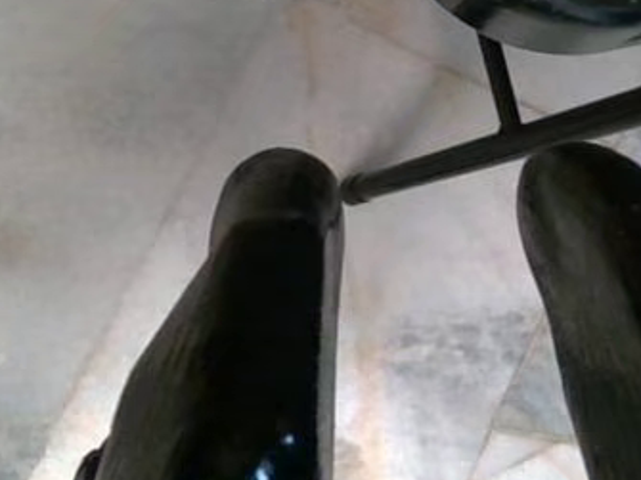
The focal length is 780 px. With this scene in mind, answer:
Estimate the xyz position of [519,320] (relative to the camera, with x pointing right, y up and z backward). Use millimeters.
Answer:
(167, -66, -659)

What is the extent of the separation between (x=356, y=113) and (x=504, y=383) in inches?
10.08

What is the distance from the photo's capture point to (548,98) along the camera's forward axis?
648 mm

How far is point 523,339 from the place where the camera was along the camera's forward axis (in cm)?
65.9

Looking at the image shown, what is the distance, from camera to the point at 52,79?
2.062ft

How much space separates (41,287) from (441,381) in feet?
1.092

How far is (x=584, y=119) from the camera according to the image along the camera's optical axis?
0.443m

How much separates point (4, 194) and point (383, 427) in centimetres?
36.1

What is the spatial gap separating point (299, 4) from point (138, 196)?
207mm

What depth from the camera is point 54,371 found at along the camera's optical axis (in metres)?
0.635

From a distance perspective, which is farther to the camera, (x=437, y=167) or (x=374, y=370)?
(x=374, y=370)

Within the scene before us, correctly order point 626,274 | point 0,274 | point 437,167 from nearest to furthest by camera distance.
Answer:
point 626,274, point 437,167, point 0,274

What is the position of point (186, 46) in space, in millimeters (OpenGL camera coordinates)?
(-111, 161, -633)

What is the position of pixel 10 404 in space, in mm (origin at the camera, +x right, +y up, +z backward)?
(-243, -127, -635)

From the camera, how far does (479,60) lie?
0.643m

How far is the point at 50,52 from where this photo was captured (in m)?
0.628

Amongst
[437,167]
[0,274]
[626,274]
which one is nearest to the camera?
[626,274]

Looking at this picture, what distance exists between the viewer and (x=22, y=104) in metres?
0.628

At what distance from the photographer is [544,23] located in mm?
238

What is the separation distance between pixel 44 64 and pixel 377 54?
0.901 ft

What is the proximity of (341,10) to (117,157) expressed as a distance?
0.727 feet

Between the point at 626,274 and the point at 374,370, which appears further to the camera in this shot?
the point at 374,370
